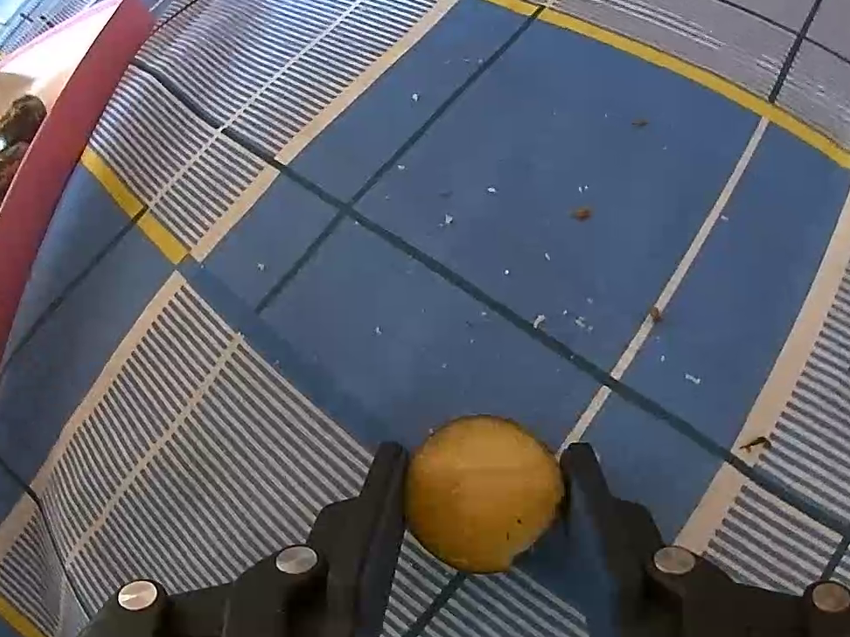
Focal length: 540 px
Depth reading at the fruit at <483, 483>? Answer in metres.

The distance between the lens and the fruit at <483, 483> is 0.102 m.

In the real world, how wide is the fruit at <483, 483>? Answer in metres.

The estimated width of the fruit at <483, 483> is 0.031 m.

